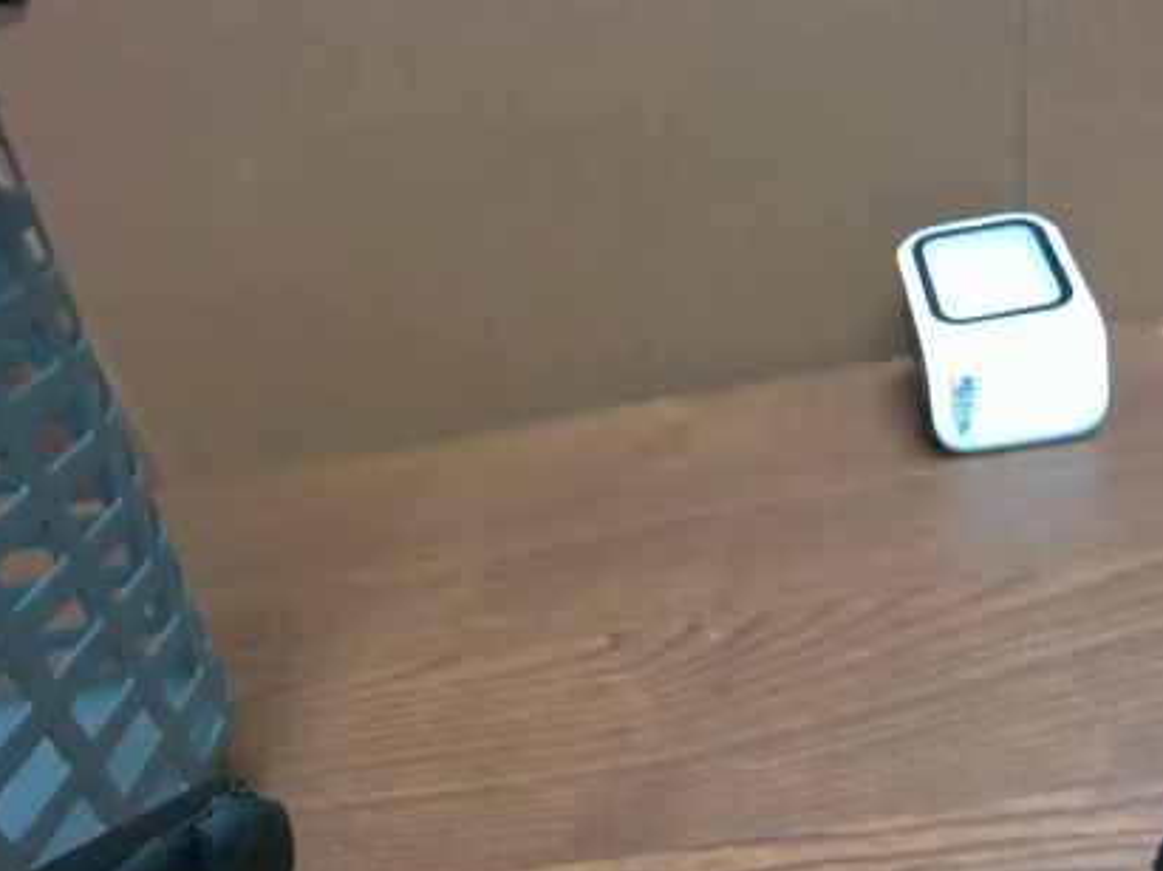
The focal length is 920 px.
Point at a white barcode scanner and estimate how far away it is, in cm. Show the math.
Location: (1008, 326)
Edges: (918, 349), (1099, 313)
Size in the image = sqrt((1099 - 918)**2 + (349 - 313)**2) = 185 px
Real size ~ 9.0 cm
Depth = focal length * real size / size in the image = 920 * 9.0 / 185 = 44.8 cm
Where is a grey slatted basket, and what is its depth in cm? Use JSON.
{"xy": [15, 688], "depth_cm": 24.1}
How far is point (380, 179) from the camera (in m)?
0.576
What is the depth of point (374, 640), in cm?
44.2
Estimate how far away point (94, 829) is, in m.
0.259
